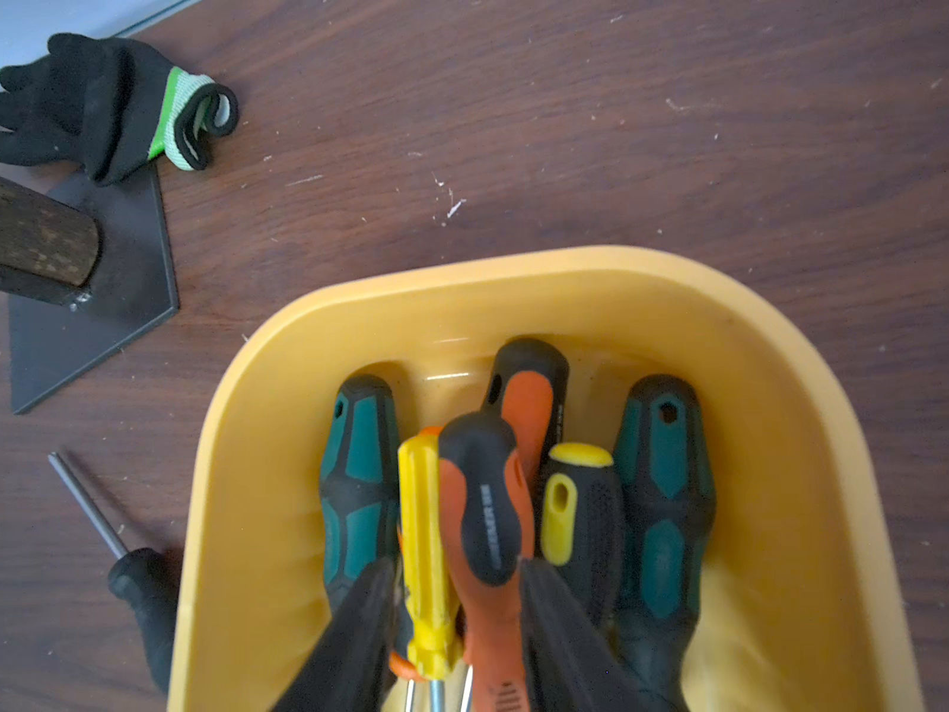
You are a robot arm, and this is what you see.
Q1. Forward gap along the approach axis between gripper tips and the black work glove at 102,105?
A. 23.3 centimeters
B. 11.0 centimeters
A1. A.

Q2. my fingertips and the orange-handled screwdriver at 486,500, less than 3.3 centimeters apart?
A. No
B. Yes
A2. B.

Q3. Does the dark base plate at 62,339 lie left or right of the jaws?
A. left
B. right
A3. A.

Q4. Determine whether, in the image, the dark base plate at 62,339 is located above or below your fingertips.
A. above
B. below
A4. A.

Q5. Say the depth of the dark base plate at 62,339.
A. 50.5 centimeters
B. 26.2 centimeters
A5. B.

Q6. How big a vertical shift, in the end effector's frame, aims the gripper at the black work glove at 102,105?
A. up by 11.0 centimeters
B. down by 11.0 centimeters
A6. A.

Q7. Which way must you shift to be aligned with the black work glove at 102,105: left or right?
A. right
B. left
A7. B.

